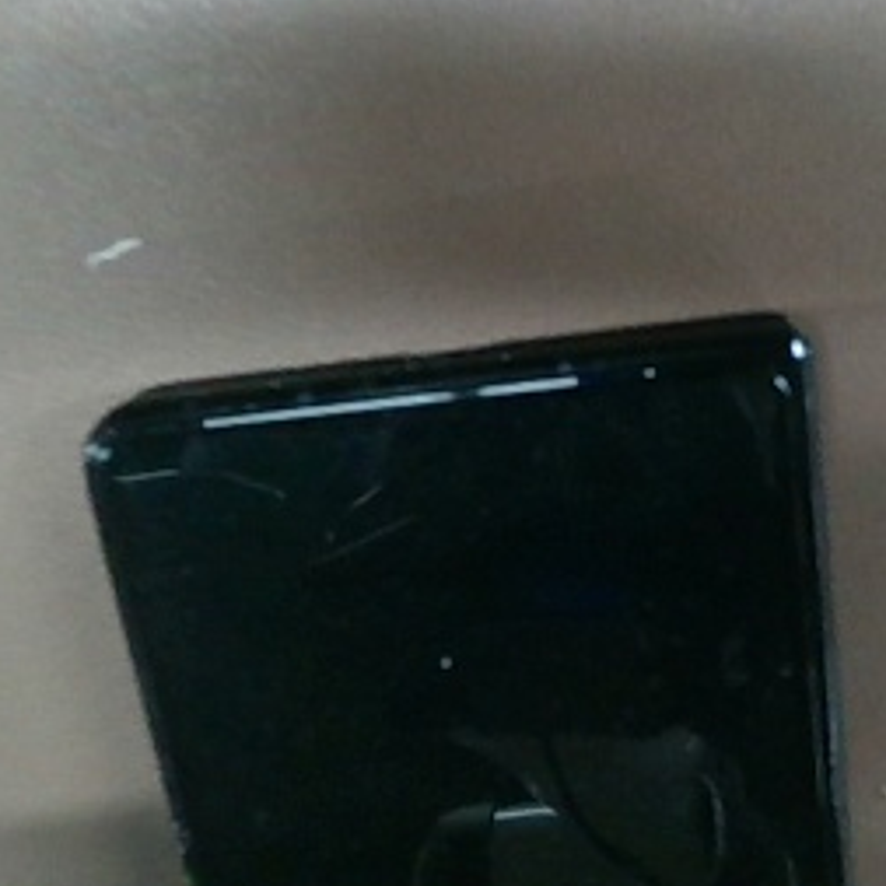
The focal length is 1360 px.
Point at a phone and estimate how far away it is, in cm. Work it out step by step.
Pixel: (474, 614)
Edge pixels: (187, 867), (840, 820)
Size in pixels = sqrt((840 - 187)^2 + (867 - 820)^2) = 655 px
Actual size ≈ 6.8 cm
Distance = focal length * actual size / size in pixels = 1360 * 6.8 / 655 = 14.1 cm
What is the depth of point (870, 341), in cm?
14.0
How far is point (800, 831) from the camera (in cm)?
13.9
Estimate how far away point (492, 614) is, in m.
0.132
